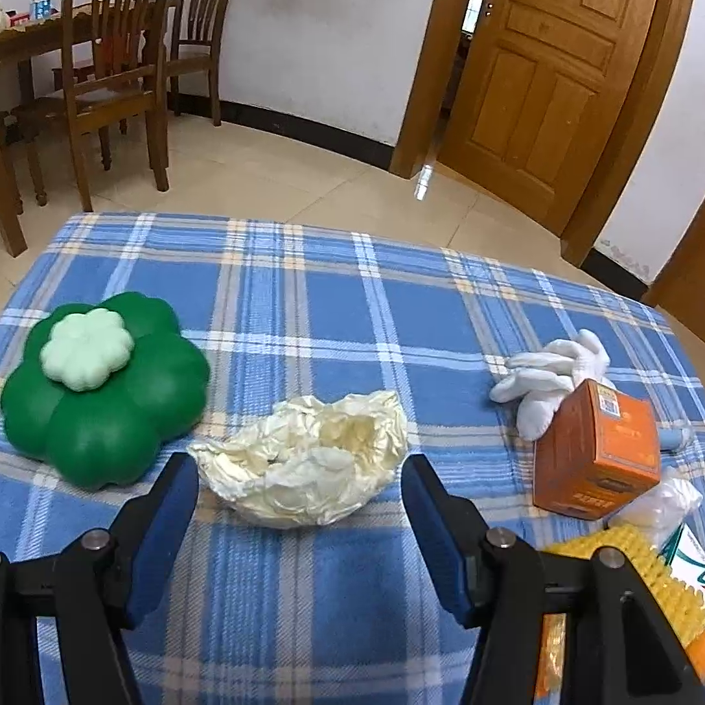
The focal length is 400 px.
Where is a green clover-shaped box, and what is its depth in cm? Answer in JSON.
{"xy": [102, 389], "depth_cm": 13.7}
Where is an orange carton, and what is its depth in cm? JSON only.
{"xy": [595, 454], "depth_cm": 12.2}
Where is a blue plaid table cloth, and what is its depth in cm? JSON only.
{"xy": [323, 331], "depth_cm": 20.8}
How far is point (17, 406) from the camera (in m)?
0.129
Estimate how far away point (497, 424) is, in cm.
18.3
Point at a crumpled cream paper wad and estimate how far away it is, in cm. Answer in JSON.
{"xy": [303, 457], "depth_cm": 11.0}
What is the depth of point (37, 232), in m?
1.125
